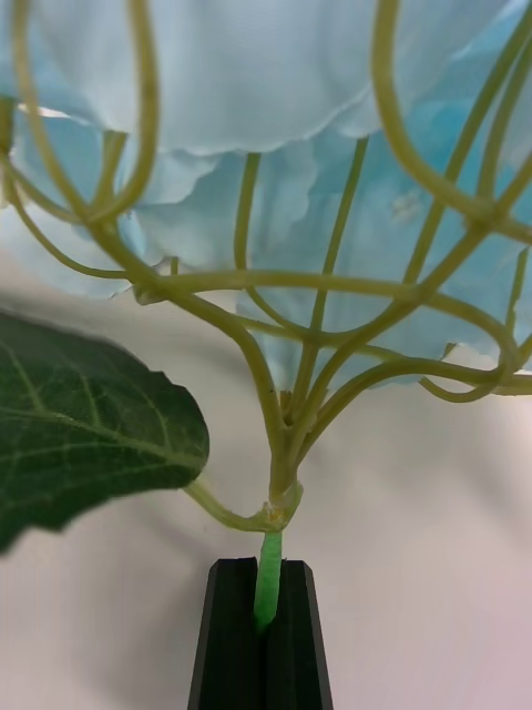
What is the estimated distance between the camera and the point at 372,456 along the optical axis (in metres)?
0.118

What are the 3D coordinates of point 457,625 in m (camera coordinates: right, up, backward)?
(0.057, -0.080, -0.127)

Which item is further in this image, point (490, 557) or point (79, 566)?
point (490, 557)

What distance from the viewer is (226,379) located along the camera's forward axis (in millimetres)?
113

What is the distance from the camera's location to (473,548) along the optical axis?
12.6cm

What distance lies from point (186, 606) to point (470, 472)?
8.6cm

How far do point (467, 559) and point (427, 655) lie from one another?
0.030 m

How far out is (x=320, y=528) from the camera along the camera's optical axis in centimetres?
11.7

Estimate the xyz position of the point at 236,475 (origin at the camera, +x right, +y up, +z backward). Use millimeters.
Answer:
(-7, -31, -112)

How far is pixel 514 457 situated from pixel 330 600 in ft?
0.223

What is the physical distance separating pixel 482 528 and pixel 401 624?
0.036m

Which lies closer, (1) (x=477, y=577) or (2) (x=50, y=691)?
(2) (x=50, y=691)

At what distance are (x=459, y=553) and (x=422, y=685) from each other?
40mm

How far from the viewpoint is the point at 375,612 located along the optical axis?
0.121 meters

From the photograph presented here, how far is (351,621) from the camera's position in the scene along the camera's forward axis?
4.71 inches

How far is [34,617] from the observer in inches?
4.12

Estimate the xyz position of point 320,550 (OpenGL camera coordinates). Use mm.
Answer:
(16, -53, -117)

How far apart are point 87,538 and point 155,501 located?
18 mm

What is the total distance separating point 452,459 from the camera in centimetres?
12.3

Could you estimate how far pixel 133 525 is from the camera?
0.108 meters
